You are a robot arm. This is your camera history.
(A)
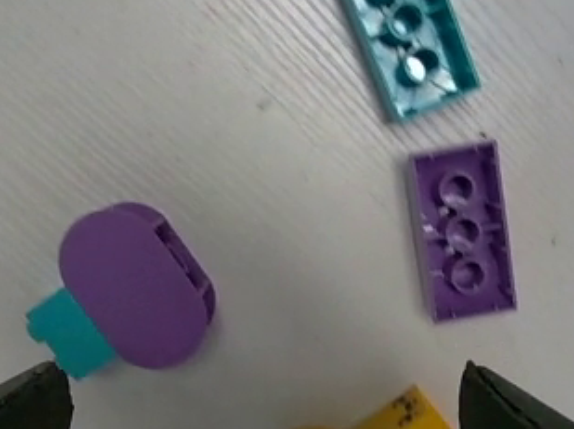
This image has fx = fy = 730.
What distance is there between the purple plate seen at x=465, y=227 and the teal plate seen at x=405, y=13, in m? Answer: 0.080 m
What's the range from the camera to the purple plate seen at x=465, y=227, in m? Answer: 0.275 m
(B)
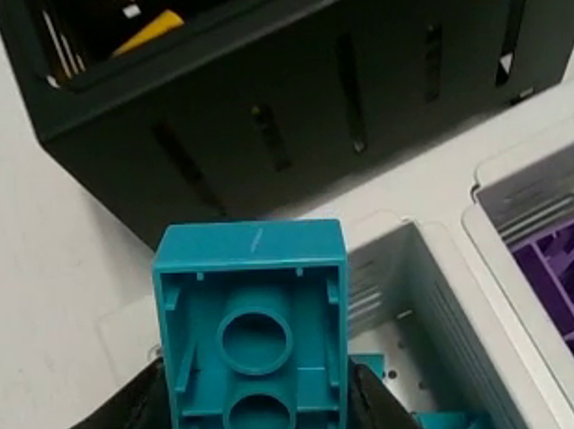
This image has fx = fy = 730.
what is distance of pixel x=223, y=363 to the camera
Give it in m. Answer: 0.128 m
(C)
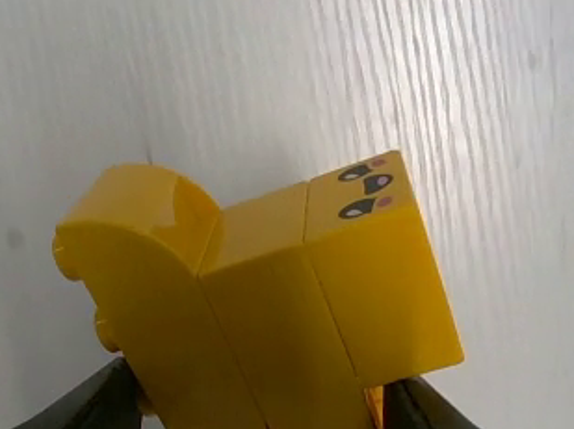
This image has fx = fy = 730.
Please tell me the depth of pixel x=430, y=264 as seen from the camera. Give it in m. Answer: 0.120 m
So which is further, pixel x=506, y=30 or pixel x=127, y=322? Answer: pixel x=506, y=30
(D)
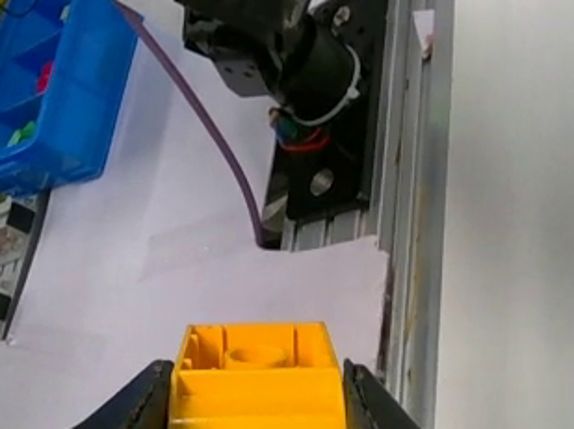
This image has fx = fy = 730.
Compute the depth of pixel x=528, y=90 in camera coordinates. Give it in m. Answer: 0.450 m
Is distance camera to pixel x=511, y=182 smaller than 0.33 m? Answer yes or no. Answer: no
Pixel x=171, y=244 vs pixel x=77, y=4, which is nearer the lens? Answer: pixel x=171, y=244
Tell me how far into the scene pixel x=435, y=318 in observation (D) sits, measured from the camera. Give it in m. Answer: 0.422 m
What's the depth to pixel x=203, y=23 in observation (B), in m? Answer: 0.217 m
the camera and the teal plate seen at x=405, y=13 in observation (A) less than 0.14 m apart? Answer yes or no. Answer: no
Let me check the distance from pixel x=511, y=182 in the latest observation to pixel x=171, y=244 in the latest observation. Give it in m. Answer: 0.319 m
